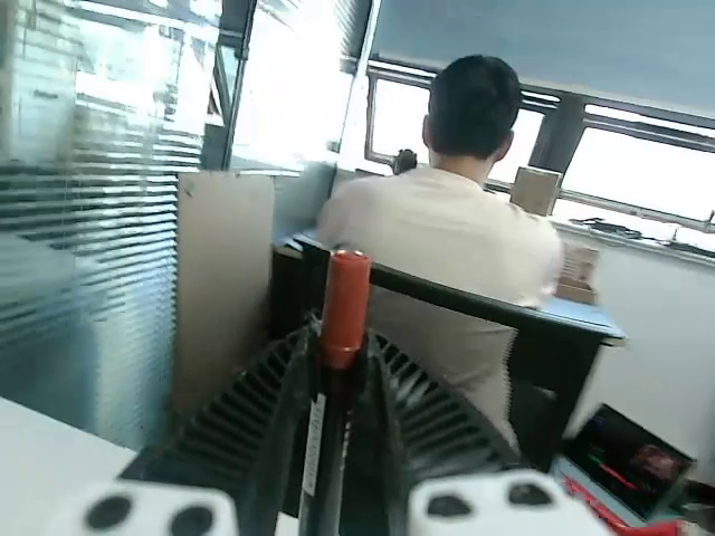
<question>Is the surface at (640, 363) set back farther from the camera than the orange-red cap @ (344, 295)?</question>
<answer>Yes.</answer>
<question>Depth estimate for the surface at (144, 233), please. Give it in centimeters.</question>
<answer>Looks like 105.3 cm.</answer>
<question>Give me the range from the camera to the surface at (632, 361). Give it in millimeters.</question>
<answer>1957 mm from the camera.</answer>
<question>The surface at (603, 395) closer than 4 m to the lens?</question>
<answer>Yes.</answer>
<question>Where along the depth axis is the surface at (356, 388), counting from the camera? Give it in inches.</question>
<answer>5.1 in or so.</answer>
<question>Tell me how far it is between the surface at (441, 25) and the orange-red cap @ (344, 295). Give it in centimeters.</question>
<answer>Roughly 202.8 cm in a straight line.</answer>
